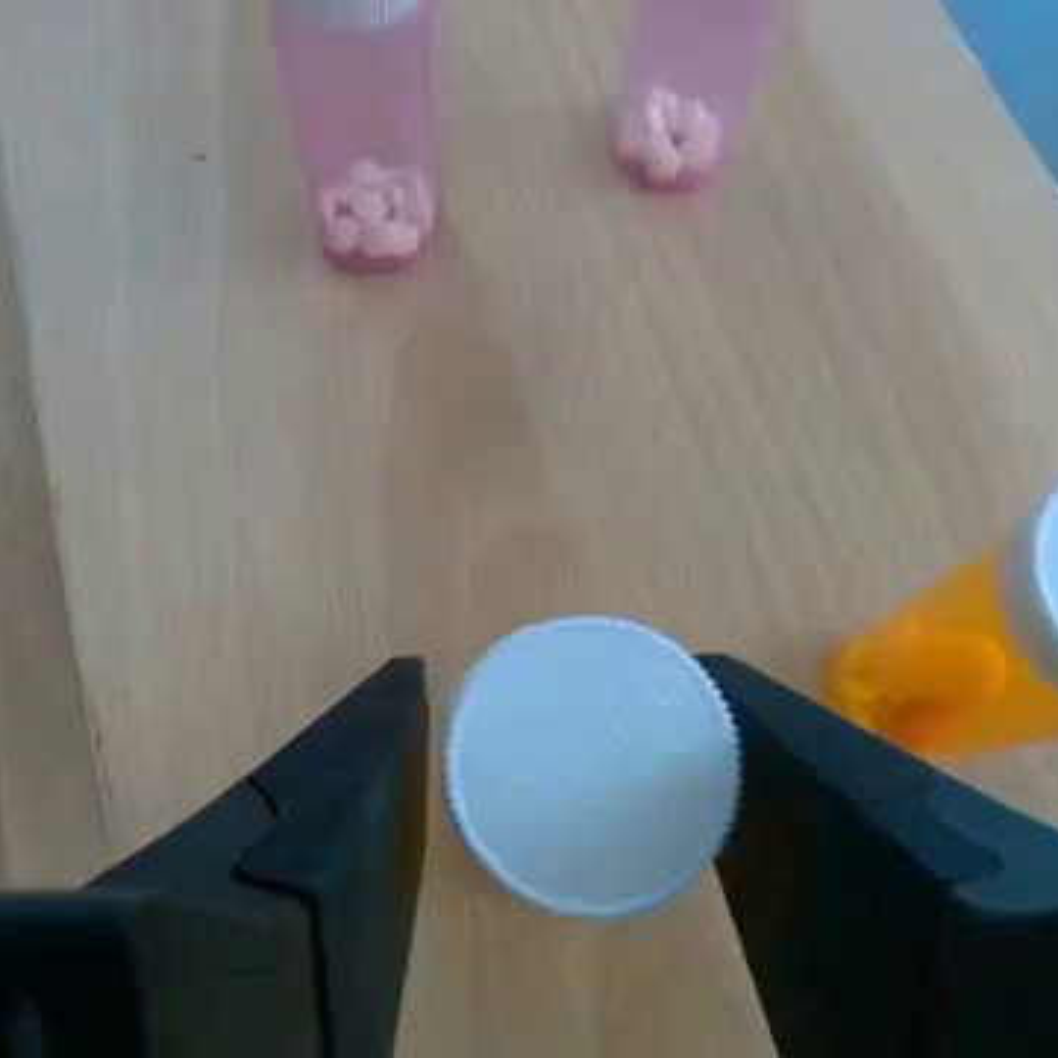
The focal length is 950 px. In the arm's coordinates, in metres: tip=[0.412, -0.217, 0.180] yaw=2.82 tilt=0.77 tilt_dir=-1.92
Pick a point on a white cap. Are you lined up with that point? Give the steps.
White cap: at (595, 768)
Going straight down, the gripper lands at: (576, 692)
Gap right in the image ≈ -0.001 m
Gap up in the image ≈ -0.013 m
Image right, in the arm's axes = (cos(yaw), sin(yaw)) = (cos(2.82), sin(2.82)) = (-0.949, 0.316)
Image up, in the arm's axes = (-sin(yaw), cos(yaw)) = (-0.316, -0.949)
Move = gap right × image right + gap up × image up = -0.001 × (-0.949, 0.316) + (-0.013) × (-0.316, -0.949) = (0.005, 0.012) m
Target = tip + move = (0.412, -0.217) + (0.005, 0.012) = (0.417, -0.205) m
Length of the move = √(0.005² + 0.012²) = 0.013 m
Lined up (within 0.02 m)? 0.013 < 0.02, so yes
